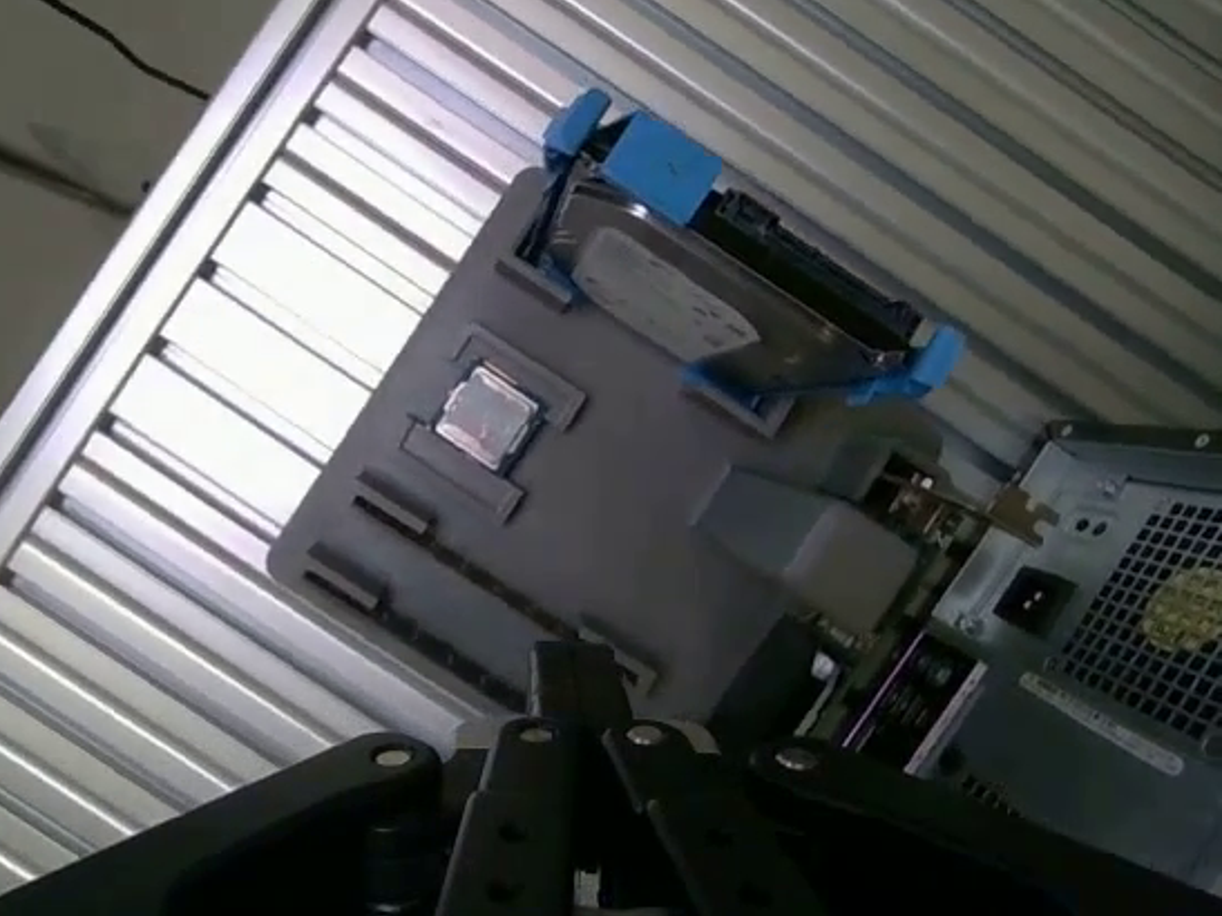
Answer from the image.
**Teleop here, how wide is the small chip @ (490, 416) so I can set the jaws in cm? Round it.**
4 cm.

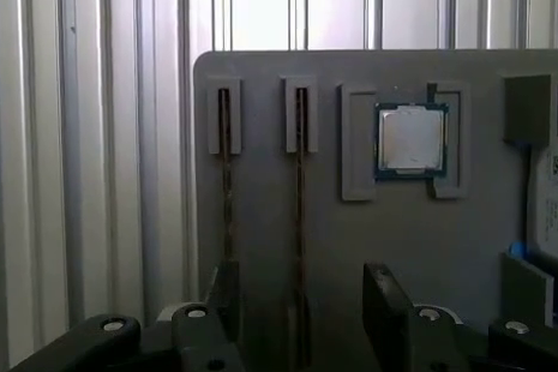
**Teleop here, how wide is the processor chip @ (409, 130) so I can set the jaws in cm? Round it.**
3 cm.

